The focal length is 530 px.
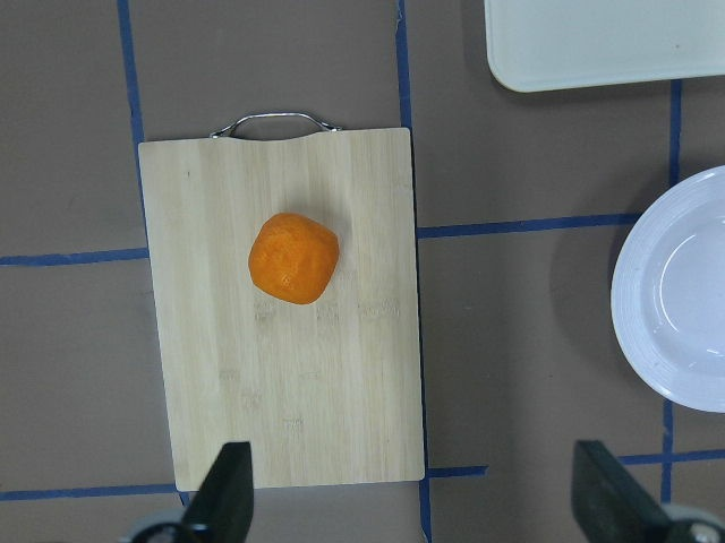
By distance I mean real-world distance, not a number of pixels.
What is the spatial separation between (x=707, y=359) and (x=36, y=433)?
0.646m

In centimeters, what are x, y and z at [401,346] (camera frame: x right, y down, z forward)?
(3.4, 6.8, 49.1)

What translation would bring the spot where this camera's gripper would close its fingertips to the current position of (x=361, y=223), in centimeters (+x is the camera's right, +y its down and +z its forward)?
(-1.6, -10.3, 31.3)

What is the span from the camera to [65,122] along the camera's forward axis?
0.470 metres

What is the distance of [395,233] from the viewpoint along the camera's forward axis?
1.558ft

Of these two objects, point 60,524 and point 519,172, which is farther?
point 60,524

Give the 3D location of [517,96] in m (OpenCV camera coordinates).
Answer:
(0.134, -0.157, 0.465)

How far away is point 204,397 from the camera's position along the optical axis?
499 millimetres

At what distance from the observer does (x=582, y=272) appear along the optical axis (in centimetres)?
49.0

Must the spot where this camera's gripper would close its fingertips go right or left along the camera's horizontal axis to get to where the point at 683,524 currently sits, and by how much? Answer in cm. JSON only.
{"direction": "right", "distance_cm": 5.2}

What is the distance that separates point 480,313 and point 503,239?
7.3 cm

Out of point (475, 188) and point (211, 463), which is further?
point (211, 463)

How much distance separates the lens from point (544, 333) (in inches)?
19.60

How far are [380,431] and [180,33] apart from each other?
40.4 centimetres

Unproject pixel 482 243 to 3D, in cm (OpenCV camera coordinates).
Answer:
(10.8, -2.8, 48.5)

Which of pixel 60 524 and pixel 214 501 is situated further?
pixel 60 524

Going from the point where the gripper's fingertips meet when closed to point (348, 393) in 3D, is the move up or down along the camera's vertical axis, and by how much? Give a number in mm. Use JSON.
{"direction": "down", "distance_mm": 56}

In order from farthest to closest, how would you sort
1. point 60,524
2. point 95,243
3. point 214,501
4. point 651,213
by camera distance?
1. point 60,524
2. point 95,243
3. point 651,213
4. point 214,501

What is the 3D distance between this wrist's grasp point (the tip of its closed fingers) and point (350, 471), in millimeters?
372

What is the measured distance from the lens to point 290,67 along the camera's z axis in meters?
0.462

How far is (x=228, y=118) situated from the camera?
468 millimetres

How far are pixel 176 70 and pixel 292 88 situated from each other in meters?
0.104

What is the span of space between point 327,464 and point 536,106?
0.384 meters

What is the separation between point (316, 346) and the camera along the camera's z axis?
49.0 cm

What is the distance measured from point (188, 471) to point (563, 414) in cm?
36.8

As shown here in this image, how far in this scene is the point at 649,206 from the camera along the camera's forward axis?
481 millimetres

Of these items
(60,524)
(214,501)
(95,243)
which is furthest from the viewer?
(60,524)
